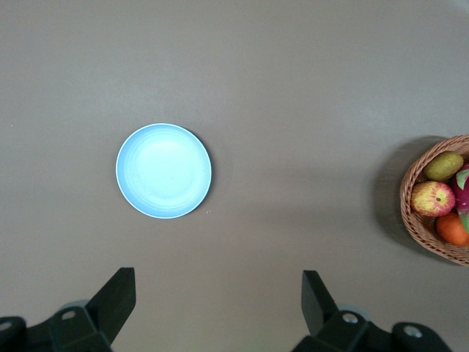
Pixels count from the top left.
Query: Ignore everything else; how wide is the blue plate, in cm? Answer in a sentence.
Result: The blue plate has a width of 20.0 cm.
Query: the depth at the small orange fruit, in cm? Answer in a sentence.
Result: The distance from the camera to the small orange fruit comes out to 55.9 cm.
